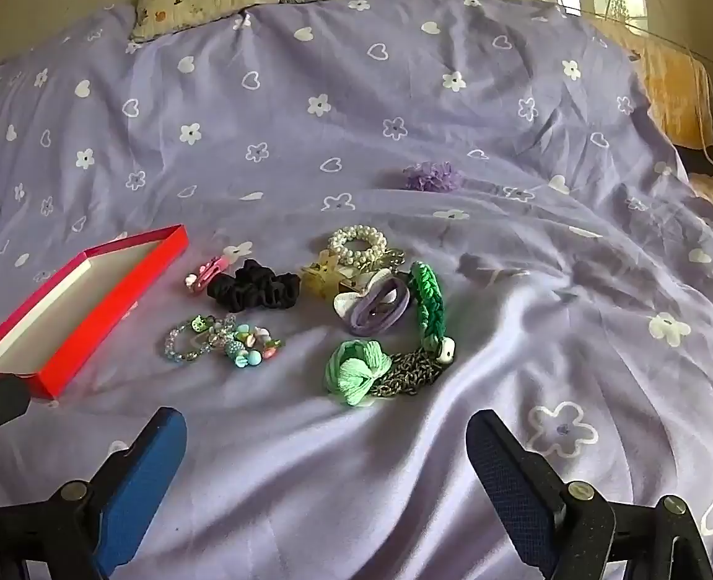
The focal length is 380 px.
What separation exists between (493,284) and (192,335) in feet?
0.80

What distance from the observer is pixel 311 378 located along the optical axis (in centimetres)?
23.4

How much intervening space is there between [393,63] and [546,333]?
56.0 cm

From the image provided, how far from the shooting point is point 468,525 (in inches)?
5.65

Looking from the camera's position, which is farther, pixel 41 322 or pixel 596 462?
pixel 41 322

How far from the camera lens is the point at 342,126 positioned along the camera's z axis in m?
0.63

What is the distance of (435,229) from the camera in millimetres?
376

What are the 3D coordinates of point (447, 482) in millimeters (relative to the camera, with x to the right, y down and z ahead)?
(44, 88, 158)

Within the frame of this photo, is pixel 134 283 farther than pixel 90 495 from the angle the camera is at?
Yes

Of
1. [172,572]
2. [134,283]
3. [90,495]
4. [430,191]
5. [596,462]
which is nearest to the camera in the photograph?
[90,495]

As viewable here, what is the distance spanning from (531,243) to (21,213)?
0.96m

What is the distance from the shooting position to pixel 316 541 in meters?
0.14

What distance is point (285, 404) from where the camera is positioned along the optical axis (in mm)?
207

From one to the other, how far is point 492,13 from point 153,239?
759mm

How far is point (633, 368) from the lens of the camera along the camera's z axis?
198 millimetres

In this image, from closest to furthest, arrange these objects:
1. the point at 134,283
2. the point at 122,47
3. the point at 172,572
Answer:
1. the point at 172,572
2. the point at 134,283
3. the point at 122,47

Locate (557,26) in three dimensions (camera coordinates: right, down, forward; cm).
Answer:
(42.4, -53.8, 56.1)

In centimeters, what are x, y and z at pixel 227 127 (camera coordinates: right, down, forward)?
(-23.3, -30.5, 63.6)

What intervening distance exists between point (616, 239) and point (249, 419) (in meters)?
0.38

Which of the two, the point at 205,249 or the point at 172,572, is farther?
the point at 205,249

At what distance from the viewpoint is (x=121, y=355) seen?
275 millimetres

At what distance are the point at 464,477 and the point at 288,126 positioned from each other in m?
0.64

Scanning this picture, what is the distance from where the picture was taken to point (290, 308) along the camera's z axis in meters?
0.31
